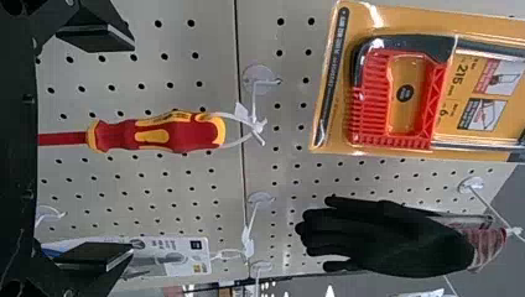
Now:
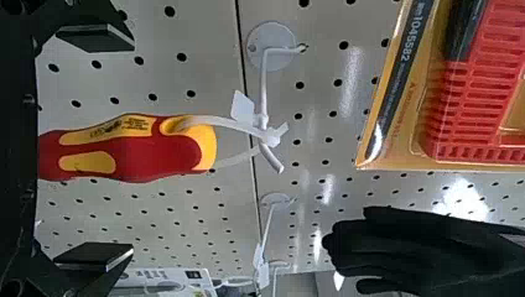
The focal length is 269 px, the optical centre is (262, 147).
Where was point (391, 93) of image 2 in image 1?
[325, 104]
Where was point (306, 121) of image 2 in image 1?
[282, 133]
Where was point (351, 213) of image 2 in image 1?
hidden
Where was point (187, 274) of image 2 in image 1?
[191, 244]
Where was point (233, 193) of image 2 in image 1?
[226, 191]
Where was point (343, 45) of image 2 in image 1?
[305, 80]
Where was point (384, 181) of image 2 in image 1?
[343, 183]
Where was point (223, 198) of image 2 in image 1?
[218, 196]
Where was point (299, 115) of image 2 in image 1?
[276, 128]
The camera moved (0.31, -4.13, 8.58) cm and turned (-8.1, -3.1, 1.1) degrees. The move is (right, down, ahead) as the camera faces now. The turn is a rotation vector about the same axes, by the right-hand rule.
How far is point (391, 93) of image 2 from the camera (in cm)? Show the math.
Match in image 1: (325, 104)
Lens distortion: small
Corrected for the turn = (325, 104) rotated by (8.1, 3.1, -1.1) degrees = (342, 61)
Shift in x = 342 - 391 = -49 px
Pixels from centre = 342 - 262 = 80 px
Depth = (focal length · move right - pixels from centre · move ahead) / shift = (269 · 0.31 - 80 · 8.58) / (-49) = (83.39 - 686.4) / (-49) = -603.01 / (-49) = 12.3 cm
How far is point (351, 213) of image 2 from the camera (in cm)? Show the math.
Match in image 1: hidden, so can't triangulate
Depth by eye ≈ 33.4 cm
